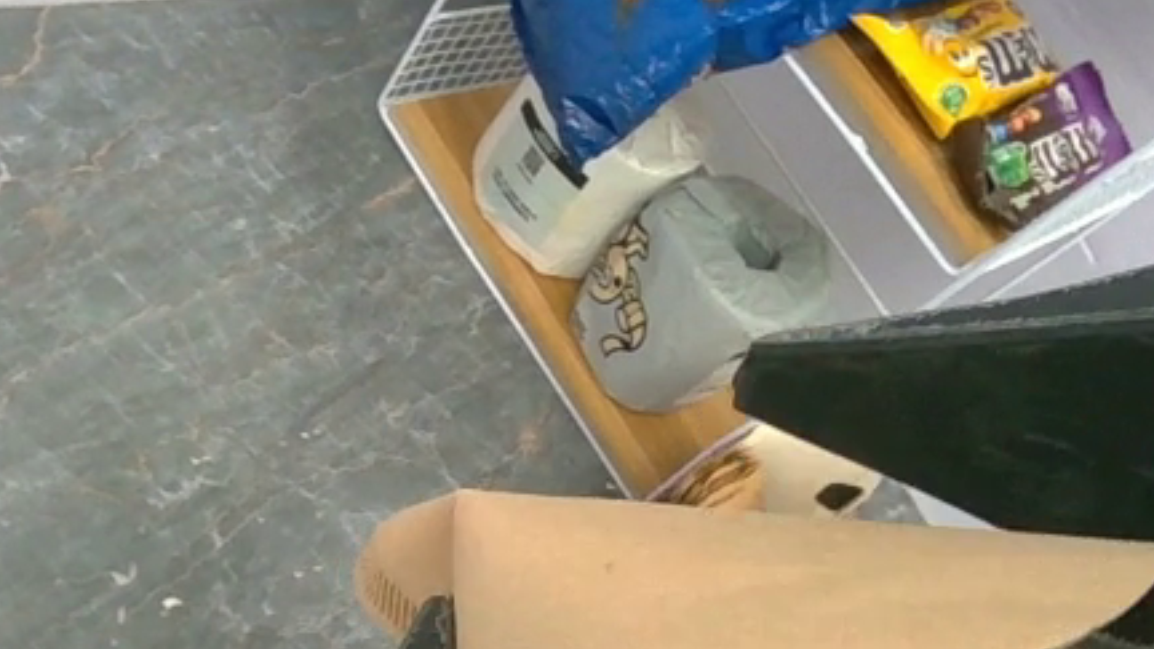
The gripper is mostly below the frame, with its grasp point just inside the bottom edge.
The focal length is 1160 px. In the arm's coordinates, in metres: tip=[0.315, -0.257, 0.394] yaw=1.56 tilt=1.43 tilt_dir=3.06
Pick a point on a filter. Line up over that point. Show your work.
Filter: at (725, 618)
Where the gripper would land: (472, 624)
Offset right in the image ~ 0.011 m
Offset up in the image ~ -0.012 m
Image right, in the arm's axes = (cos(yaw), sin(yaw)) = (cos(1.56), sin(1.56)) = (0.011, 1.000)
Image up, in the arm's axes = (-sin(yaw), cos(yaw)) = (-1.000, 0.011)
Move = offset right * image right + offset up * image up = 0.011 * (0.011, 1.000) + (-0.012) * (-1.000, 0.011) = (0.012, 0.011) m
Target = tip + move = (0.315, -0.257) + (0.012, 0.011) = (0.327, -0.246) m
Distance to move = sqrt(0.012**2 + 0.011**2) = 0.016 m
Lined up before the move (within 0.02 m)? 0.016 < 0.02, so yes
